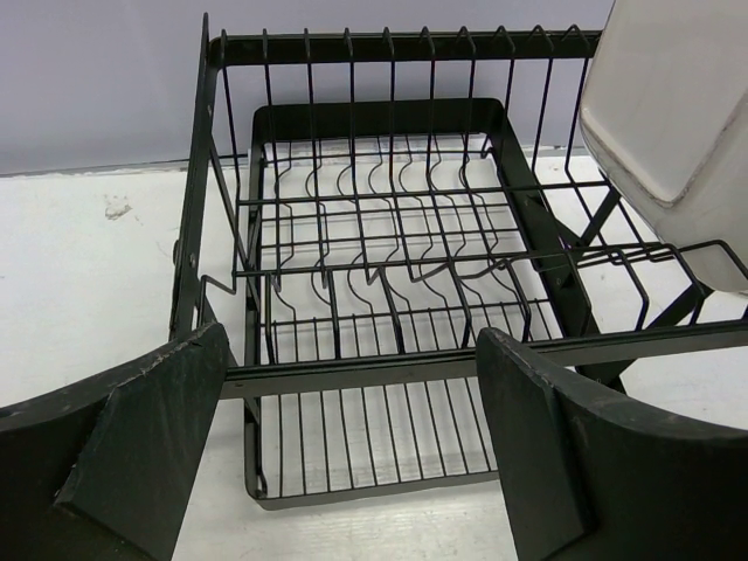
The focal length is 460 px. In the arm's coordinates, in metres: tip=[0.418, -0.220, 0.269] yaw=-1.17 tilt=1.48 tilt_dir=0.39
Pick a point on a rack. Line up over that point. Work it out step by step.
Rack: at (409, 230)
Spot straight below the gripper: (346, 356)
Error right in the picture ≈ 0.071 m
Error up in the picture ≈ 0.250 m
Picture right, in the arm's axes = (cos(yaw), sin(yaw)) = (cos(-1.17), sin(-1.17)) = (0.390, -0.921)
Picture up, in the arm's axes = (-sin(yaw), cos(yaw)) = (0.921, 0.390)
Move = error right × picture right + error up × picture up = 0.071 × (0.390, -0.921) + 0.250 × (0.921, 0.390) = (0.258, 0.032) m
New position = tip + move = (0.418, -0.220) + (0.258, 0.032) = (0.676, -0.188) m
Distance to move = √(0.258² + 0.032²) = 0.260 m
Already lined up (within 0.02 m)? 0.260 ≥ 0.02, so no
